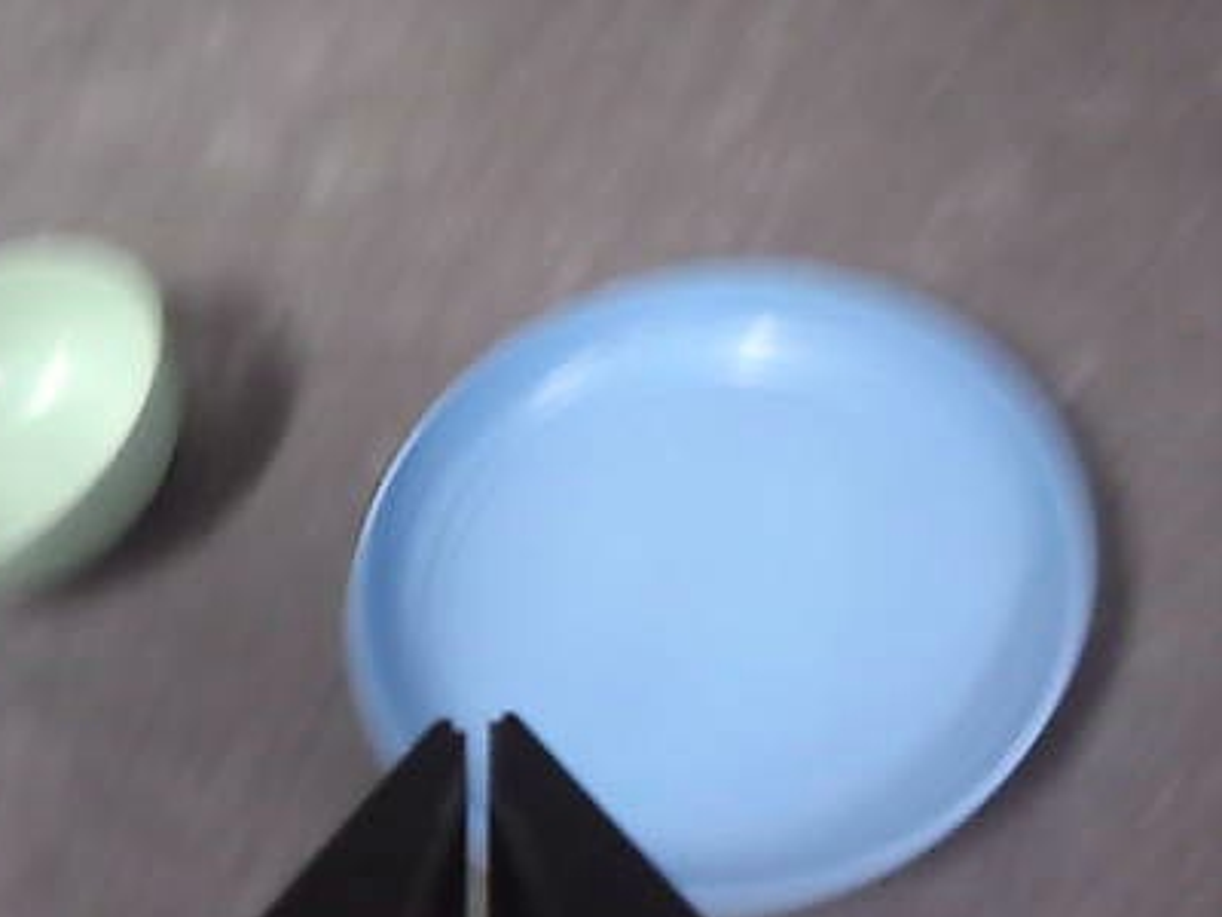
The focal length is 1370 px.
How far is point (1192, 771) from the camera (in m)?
0.330
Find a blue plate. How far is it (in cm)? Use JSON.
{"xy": [740, 527], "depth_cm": 40.6}
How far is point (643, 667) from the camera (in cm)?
39.0
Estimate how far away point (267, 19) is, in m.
0.633
